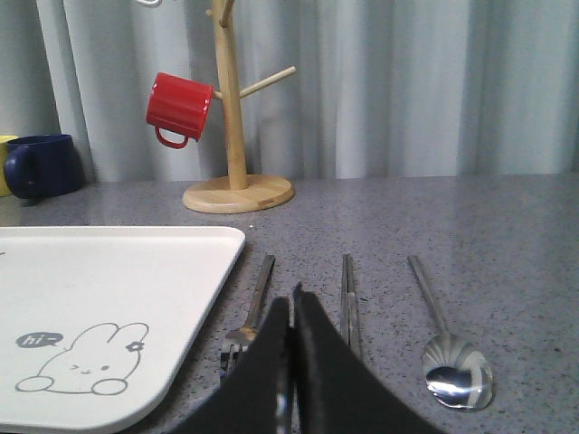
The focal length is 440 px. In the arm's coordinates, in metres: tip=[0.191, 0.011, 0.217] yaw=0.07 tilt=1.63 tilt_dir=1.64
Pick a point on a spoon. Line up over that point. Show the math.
Spoon: at (455, 368)
Going straight down, the gripper lands: below the image
Gap right in the image ≈ 0.084 m
Gap up in the image ≈ 0.111 m
Image right, in the arm's axes = (cos(yaw), sin(yaw)) = (cos(0.07), sin(0.07)) = (0.998, 0.070)
Image up, in the arm's axes = (-sin(yaw), cos(yaw)) = (-0.070, 0.998)
Move = gap right × image right + gap up × image up = 0.084 × (0.998, 0.070) + 0.111 × (-0.070, 0.998) = (0.076, 0.117) m
New position = tip + move = (0.191, 0.011) + (0.076, 0.117) = (0.267, 0.128) m
Distance to move = √(0.076² + 0.117²) = 0.140 m
Lined up before the move (within 0.02 m)? 0.140 ≥ 0.02, so no
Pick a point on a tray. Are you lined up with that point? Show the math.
Tray: at (105, 305)
Going straight down, the gripper lands: below the image
Gap right in the image ≈ -0.152 m
Gap up in the image ≈ 0.207 m
Image right, in the arm's axes = (cos(yaw), sin(yaw)) = (cos(0.07), sin(0.07)) = (0.998, 0.070)
Image up, in the arm's axes = (-sin(yaw), cos(yaw)) = (-0.070, 0.998)
Move = gap right × image right + gap up × image up = -0.152 × (0.998, 0.070) + 0.207 × (-0.070, 0.998) = (-0.166, 0.196) m
New position = tip + move = (0.191, 0.011) + (-0.166, 0.196) = (0.025, 0.207) m
Distance to move = √((-0.166)² + 0.196²) = 0.257 m
Lined up (within 0.02 m)? 0.257 ≥ 0.02, so no
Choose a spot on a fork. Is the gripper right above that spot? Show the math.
Fork: at (238, 339)
Going straight down, the gripper lands: below the image
Gap right in the image ≈ -0.038 m
Gap up in the image ≈ 0.127 m
Image right, in the arm's axes = (cos(yaw), sin(yaw)) = (cos(0.07), sin(0.07)) = (0.998, 0.070)
Image up, in the arm's axes = (-sin(yaw), cos(yaw)) = (-0.070, 0.998)
Move = gap right × image right + gap up × image up = -0.038 × (0.998, 0.070) + 0.127 × (-0.070, 0.998) = (-0.047, 0.124) m
New position = tip + move = (0.191, 0.011) + (-0.047, 0.124) = (0.144, 0.135) m
Distance to move = √((-0.047)² + 0.124²) = 0.133 m
Lined up (within 0.02 m)? 0.133 ≥ 0.02, so no
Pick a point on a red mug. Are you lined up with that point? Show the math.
Red mug: at (177, 108)
Going straight down, the gripper lands: below the image
Gap right in the image ≈ -0.130 m
Gap up in the image ≈ 0.427 m
Image right, in the arm's axes = (cos(yaw), sin(yaw)) = (cos(0.07), sin(0.07)) = (0.998, 0.070)
Image up, in the arm's axes = (-sin(yaw), cos(yaw)) = (-0.070, 0.998)
Move = gap right × image right + gap up × image up = -0.130 × (0.998, 0.070) + 0.427 × (-0.070, 0.998) = (-0.160, 0.417) m
New position = tip + move = (0.191, 0.011) + (-0.160, 0.417) = (0.031, 0.428) m
Distance to move = √((-0.160)² + 0.417²) = 0.447 m
Lined up (within 0.02 m)? 0.447 ≥ 0.02, so no
